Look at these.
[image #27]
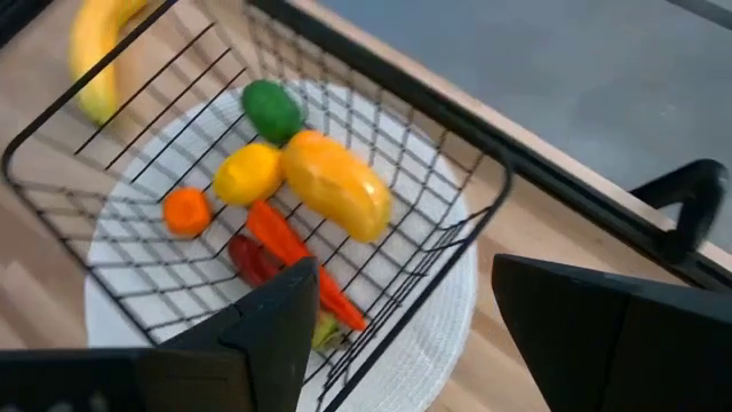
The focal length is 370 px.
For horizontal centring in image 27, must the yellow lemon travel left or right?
right
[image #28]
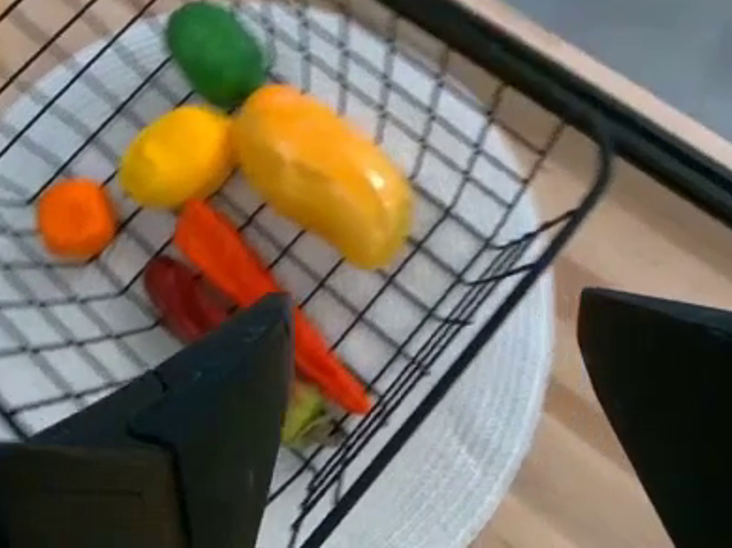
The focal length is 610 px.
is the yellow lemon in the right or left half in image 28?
left
